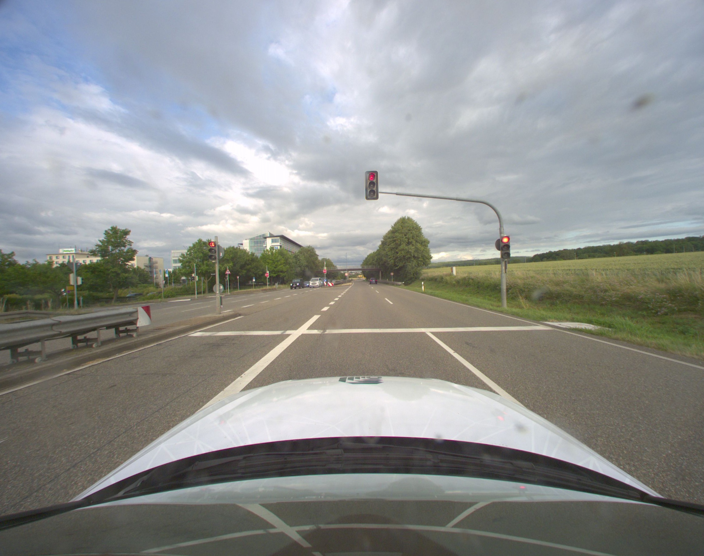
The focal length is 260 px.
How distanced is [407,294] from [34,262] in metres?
60.6

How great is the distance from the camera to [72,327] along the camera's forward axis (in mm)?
5233

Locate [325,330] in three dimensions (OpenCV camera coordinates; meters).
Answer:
(-0.92, 1.57, 7.72)

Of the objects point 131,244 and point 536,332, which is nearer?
point 536,332

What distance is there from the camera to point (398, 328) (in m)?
7.80

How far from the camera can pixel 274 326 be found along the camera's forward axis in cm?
871

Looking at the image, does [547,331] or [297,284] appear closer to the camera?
[547,331]

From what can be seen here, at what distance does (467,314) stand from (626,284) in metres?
6.93

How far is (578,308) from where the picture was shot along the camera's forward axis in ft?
37.7

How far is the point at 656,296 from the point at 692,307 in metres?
1.07

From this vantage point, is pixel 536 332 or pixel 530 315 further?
pixel 530 315

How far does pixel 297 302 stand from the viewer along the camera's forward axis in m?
17.6

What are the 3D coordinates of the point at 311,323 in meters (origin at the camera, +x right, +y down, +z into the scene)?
(-1.58, 1.60, 9.16)

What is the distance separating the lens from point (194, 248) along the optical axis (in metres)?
51.6

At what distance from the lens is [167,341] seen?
679 cm

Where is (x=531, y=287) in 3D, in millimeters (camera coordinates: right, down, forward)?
(10256, 671, 15481)

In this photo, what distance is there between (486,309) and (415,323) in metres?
5.20

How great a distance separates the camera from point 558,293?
13.3 meters

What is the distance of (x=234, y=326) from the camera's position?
8839 mm

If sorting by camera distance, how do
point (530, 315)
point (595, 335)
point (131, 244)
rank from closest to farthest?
point (595, 335) → point (530, 315) → point (131, 244)

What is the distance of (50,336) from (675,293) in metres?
17.0

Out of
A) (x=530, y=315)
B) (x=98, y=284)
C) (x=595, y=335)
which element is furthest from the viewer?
(x=98, y=284)

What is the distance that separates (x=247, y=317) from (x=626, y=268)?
78.4 ft
